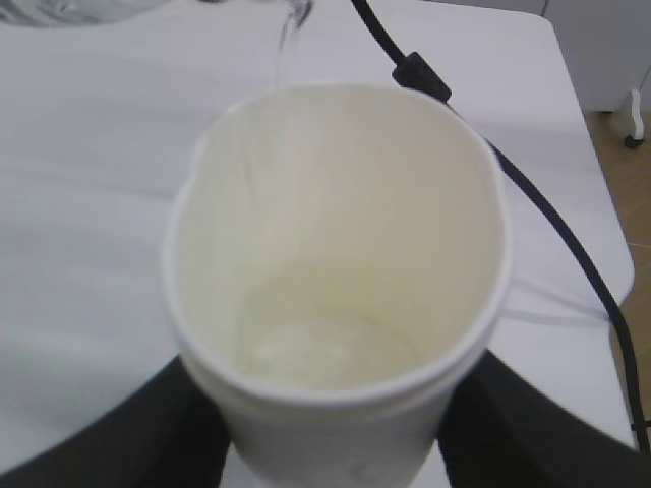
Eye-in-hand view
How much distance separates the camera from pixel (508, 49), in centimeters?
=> 47.3 cm
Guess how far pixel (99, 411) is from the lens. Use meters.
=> 0.205 m
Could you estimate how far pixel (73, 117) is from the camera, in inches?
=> 14.3 in
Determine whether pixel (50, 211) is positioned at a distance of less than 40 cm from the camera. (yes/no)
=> yes
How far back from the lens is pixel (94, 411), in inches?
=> 8.1 in
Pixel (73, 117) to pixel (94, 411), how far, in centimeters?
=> 23.7 cm
